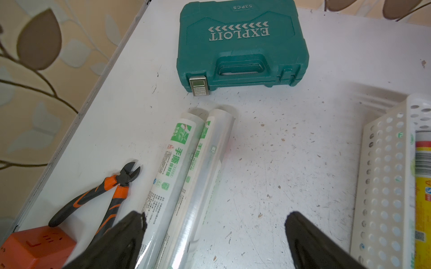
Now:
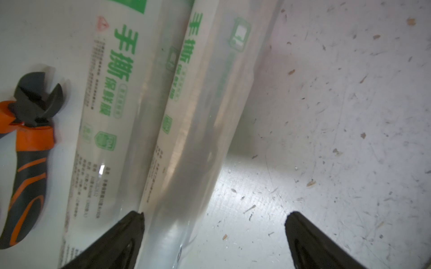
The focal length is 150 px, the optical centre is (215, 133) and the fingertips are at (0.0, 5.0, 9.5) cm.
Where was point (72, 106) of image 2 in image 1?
[140, 177]
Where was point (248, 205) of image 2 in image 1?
[227, 232]
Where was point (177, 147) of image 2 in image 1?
[191, 187]
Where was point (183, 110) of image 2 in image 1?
[194, 173]
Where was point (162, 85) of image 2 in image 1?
[187, 165]
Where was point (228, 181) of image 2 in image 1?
[216, 216]
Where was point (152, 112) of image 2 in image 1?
[182, 176]
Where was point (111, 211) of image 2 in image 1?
[160, 220]
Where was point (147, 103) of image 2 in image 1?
[181, 172]
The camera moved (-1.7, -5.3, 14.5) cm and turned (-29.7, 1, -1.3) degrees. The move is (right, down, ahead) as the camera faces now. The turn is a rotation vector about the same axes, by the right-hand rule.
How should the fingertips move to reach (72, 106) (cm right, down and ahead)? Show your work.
Same point in image 1: (140, 177)
Lens distortion: small
Without the rotation = (140, 177) rotated by (29.7, -1, 1.3) degrees = (137, 96)
Parallax in x = 137 − 72 = 65 px
Pixels from centre = 137 − 215 = -78 px
Depth = (focal length × move right − pixels from centre × move ahead) ÷ parallax = (150 × (-1.7) − (-78) × 14.5) ÷ 65 = (-255 − (-1131)) ÷ 65 = 876 ÷ 65 = 13.5 cm
Right of the camera = (x − centre x) × depth ÷ focal length = (72 − 215) × 13.5 ÷ 150 = -12.9 cm
Down from the camera = (y − centre y) × depth ÷ focal length = (106 − 133) × 13.5 ÷ 150 = -2.4 cm
From the fingertips = (right, down, depth) − fingertips = (-12.9, -2.4, 13.5) − (0.0, 5.0, 9.5) = (-12.9, -7.4, 4.0) cm
If I closed now, would that point be between the fingertips? no
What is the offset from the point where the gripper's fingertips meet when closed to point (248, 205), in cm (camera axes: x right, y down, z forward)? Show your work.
Same point in image 1: (227, 232)
Lens distortion: small, but non-square pixels can throw off triangulation
Depth by eye ≈ 14.0 cm
Right of the camera ≈ 3.1 cm
Down from the camera ≈ 6.3 cm
From the fingertips = (right, down, depth) − fingertips = (3.1, 6.3, 14.0) − (0.0, 5.0, 9.5) = (3.1, 1.3, 4.5) cm
If I closed now, would that point be between the fingertips? no
